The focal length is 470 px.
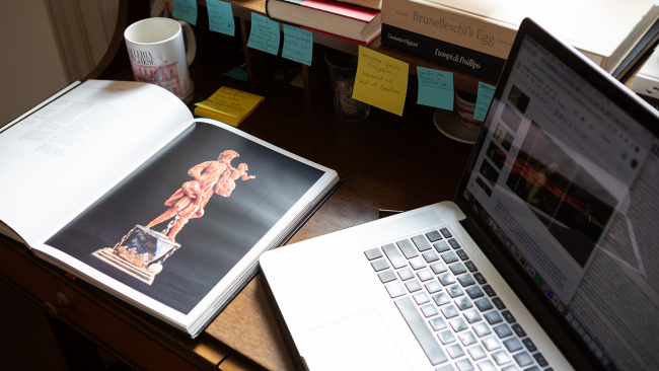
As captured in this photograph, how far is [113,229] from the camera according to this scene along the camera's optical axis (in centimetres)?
67

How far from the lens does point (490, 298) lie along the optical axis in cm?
55

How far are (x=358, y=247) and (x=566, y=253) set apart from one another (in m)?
0.24

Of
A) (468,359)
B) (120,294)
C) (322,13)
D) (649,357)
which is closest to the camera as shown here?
(649,357)

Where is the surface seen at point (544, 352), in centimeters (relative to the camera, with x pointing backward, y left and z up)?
(-50, -23, -18)

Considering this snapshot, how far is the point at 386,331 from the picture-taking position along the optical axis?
1.71ft

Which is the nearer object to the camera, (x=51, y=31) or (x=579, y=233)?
(x=579, y=233)

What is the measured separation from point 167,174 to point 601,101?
1.97 ft

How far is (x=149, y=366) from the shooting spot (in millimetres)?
729

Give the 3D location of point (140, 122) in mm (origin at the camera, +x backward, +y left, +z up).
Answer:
(-797, 318, 106)

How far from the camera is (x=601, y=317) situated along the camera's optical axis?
448 millimetres

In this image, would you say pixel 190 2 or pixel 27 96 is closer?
pixel 190 2

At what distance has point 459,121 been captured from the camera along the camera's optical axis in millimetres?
860

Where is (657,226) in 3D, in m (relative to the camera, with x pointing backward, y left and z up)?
(-0.38, -0.26, -0.03)

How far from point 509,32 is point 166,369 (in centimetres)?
66

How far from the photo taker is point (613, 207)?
415 mm

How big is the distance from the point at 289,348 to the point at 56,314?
1.60ft

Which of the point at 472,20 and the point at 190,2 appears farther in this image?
the point at 190,2

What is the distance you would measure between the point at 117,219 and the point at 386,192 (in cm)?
40

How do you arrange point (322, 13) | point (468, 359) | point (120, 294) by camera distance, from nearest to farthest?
point (468, 359)
point (120, 294)
point (322, 13)

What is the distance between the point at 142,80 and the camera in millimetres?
889

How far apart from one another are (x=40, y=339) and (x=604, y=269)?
5.02 feet

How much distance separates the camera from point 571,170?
449 mm
